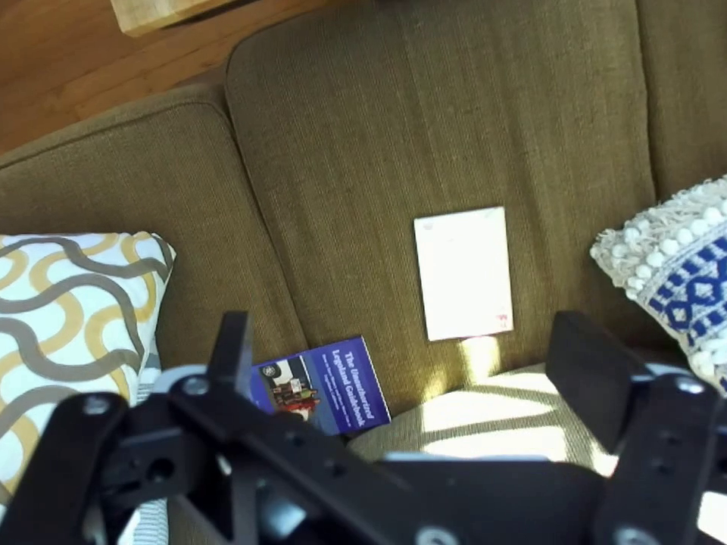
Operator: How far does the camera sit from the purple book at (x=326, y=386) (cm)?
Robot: 88.9 centimetres, roughly.
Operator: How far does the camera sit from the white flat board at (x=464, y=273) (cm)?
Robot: 80.9 centimetres, roughly.
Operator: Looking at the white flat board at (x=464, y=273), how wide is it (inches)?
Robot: 5.0 inches
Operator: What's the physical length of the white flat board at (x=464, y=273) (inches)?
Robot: My estimate is 7.4 inches.
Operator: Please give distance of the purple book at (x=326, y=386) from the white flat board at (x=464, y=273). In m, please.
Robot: 0.279 metres or so.
